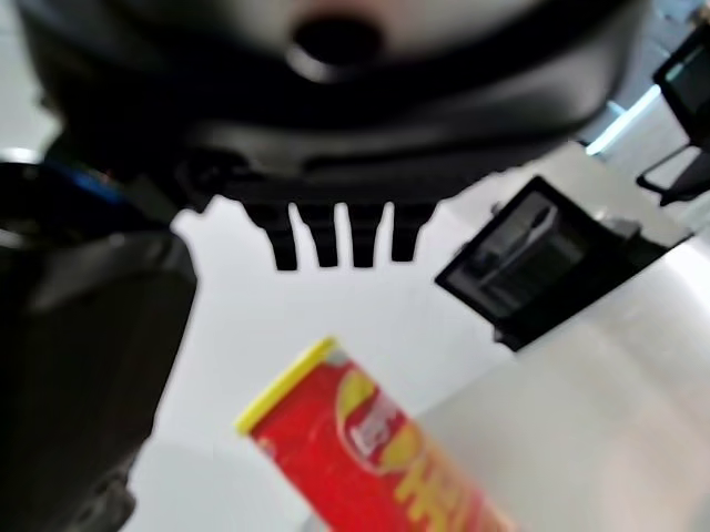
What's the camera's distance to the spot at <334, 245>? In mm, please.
121
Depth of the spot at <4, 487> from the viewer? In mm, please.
64
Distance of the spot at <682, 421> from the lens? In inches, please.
8.2
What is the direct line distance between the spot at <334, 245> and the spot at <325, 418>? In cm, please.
10.6
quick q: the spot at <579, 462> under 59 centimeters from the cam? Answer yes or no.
yes
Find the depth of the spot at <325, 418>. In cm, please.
18.1
